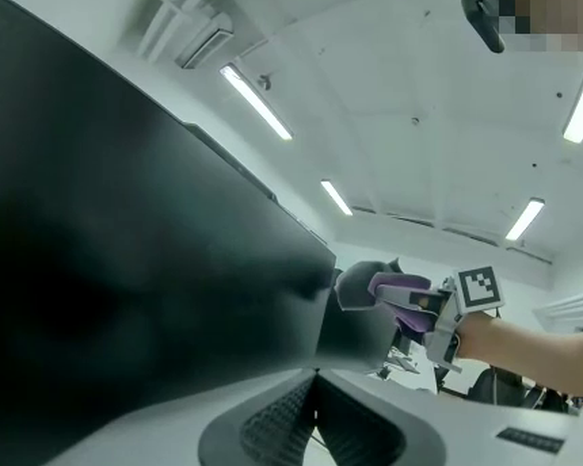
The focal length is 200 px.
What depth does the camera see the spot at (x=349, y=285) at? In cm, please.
~36.7 cm

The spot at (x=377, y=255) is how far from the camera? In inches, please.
~184.8 in

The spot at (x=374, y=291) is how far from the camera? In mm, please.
~314 mm

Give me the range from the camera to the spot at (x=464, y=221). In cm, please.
~353.2 cm

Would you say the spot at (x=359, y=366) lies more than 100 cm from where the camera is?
No

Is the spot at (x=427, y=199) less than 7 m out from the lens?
Yes

